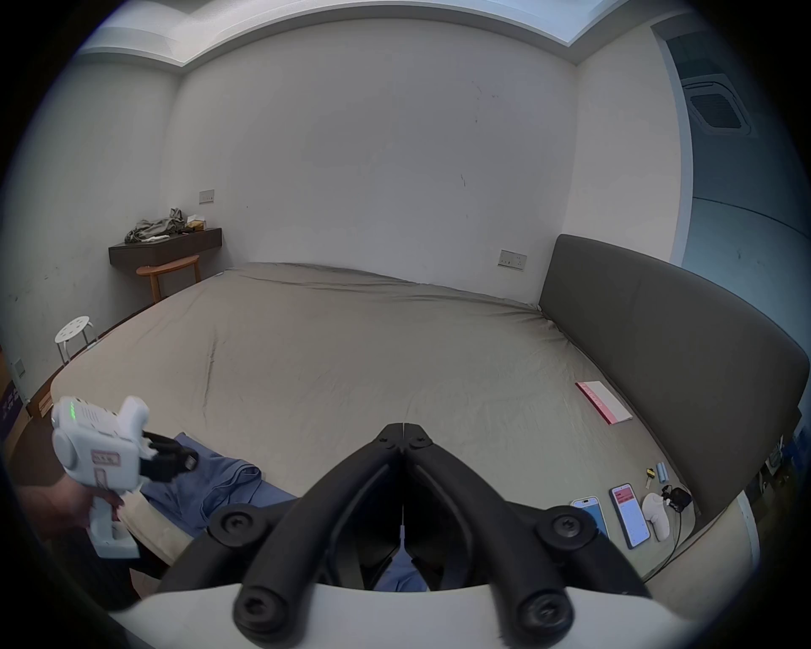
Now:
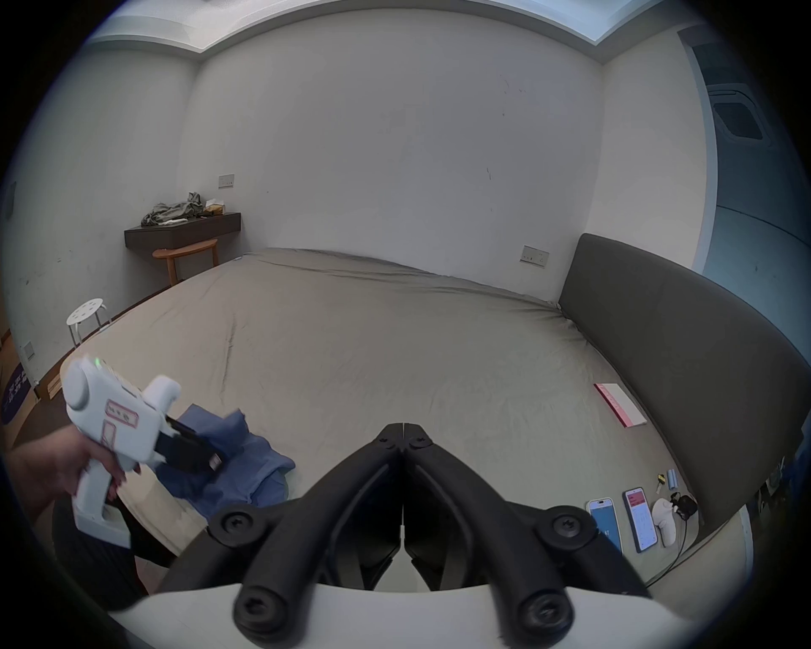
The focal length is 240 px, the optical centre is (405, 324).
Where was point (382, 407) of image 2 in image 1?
[358, 416]
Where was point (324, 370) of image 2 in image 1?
[302, 382]
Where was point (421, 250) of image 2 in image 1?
[399, 259]
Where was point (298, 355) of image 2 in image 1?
[276, 369]
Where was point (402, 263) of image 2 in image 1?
[381, 273]
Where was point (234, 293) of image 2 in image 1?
[215, 309]
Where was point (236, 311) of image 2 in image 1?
[217, 327]
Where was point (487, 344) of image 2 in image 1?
[465, 350]
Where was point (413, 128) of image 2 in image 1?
[387, 139]
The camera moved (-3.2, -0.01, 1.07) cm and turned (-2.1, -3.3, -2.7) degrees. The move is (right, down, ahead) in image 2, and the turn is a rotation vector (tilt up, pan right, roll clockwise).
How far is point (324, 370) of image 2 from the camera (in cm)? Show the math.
Match in image 1: (302, 382)
Lens distortion: too large to triangulate
Estimated depth ≈ 54.4 cm
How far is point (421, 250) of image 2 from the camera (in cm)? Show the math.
Match in image 1: (399, 259)
Lens distortion: small
Without the rotation = (399, 259) rotated by (2.1, 3.3, 2.7) degrees = (416, 250)
Disparity in x = 416 − 421 = -5 px, too small to triangulate
Estimated depth ≈ 136.5 cm
